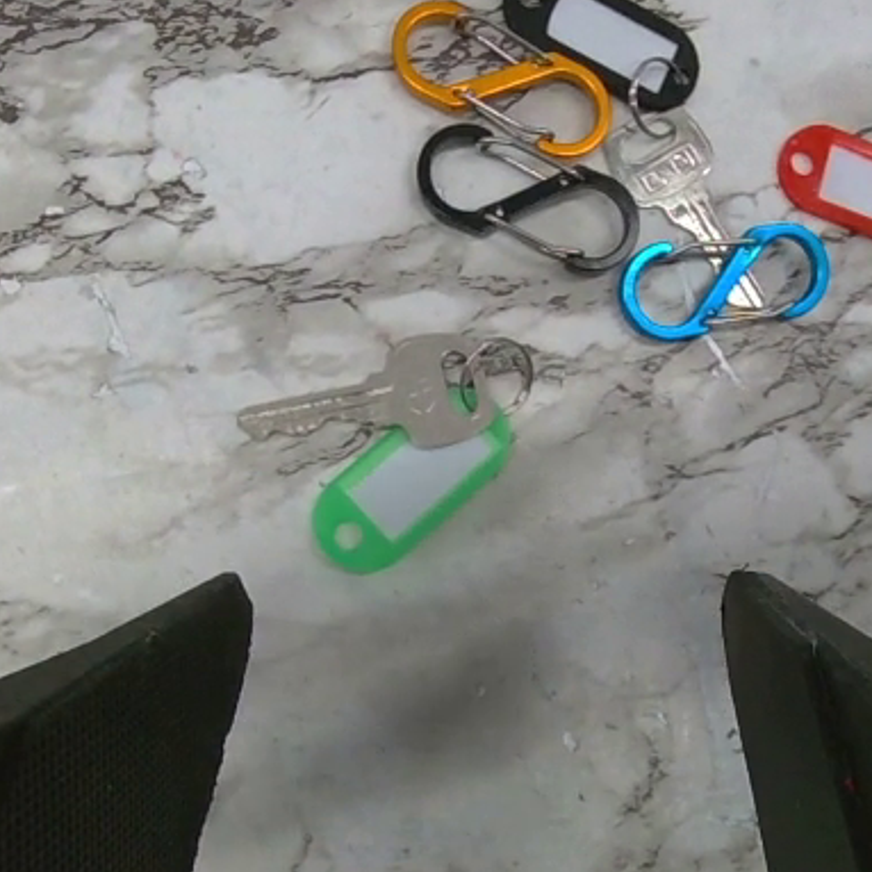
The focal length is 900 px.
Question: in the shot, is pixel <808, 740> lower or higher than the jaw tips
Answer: lower

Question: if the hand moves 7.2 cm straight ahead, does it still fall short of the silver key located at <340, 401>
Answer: no

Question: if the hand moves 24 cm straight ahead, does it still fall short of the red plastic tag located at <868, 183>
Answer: no

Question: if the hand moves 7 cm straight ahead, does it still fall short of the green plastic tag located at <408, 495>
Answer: no

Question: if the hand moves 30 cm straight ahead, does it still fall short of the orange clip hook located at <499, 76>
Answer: no

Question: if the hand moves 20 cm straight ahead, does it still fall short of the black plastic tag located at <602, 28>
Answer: no

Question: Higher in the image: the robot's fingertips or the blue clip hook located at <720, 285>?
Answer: the blue clip hook located at <720, 285>

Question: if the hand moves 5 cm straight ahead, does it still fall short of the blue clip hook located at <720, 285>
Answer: yes

